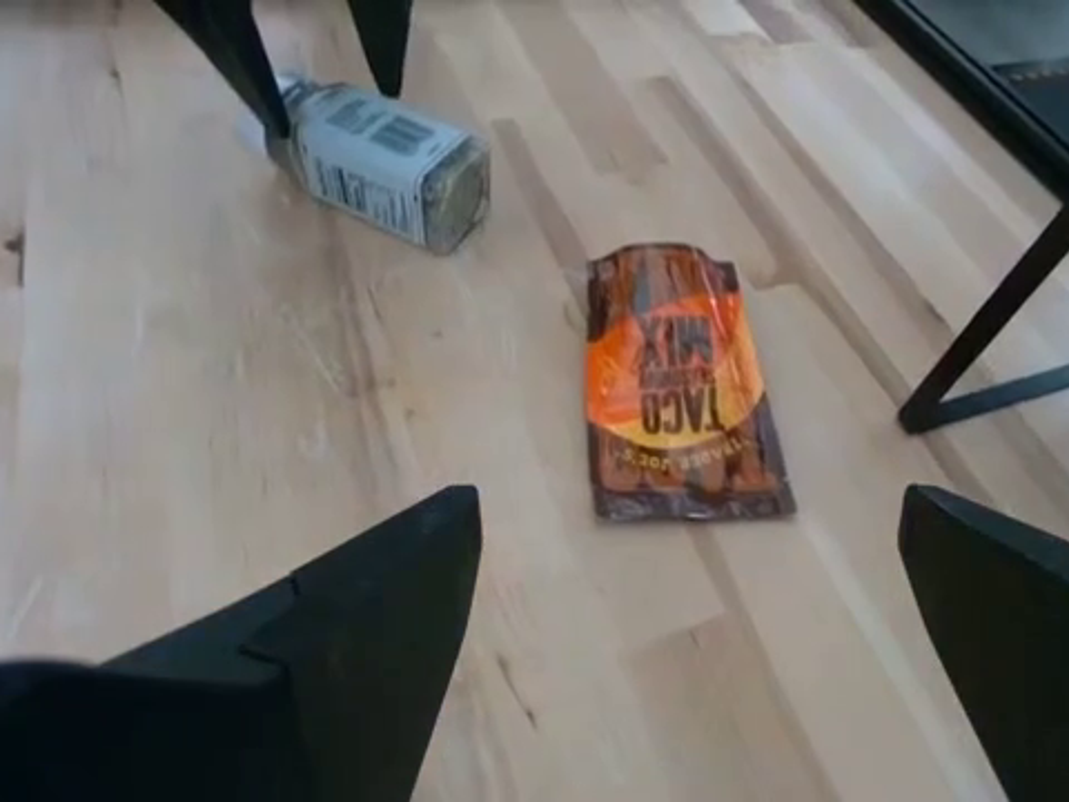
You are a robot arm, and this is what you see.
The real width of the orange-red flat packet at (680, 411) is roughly 3.0 in.
